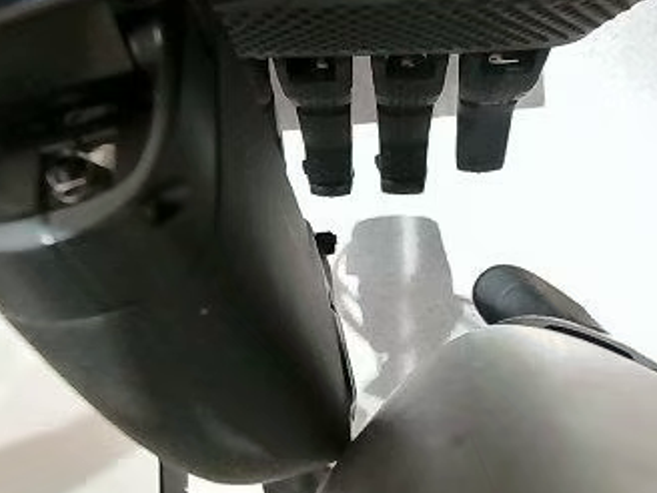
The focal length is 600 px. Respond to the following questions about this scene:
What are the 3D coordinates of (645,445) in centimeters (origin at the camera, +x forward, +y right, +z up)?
(7.2, 3.9, -2.4)

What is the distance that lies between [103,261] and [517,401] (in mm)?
56

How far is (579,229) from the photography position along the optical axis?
2.045 feet

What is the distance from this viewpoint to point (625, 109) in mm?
625

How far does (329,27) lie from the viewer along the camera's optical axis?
0.266ft

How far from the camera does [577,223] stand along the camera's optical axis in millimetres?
625

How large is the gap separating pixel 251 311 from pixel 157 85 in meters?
0.023

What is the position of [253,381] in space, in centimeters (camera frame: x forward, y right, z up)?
(6.6, -0.8, -1.5)

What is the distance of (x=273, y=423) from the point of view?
7.1 centimetres

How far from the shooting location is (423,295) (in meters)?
0.664

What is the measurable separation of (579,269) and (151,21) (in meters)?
0.630

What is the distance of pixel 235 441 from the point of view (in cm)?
7.0

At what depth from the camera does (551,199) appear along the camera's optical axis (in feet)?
2.082

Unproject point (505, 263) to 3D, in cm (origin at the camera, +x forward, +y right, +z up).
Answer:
(63.6, 18.6, -1.9)

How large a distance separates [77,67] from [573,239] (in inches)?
24.94

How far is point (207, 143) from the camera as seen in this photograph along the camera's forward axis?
0.055m

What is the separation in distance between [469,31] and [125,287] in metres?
0.056
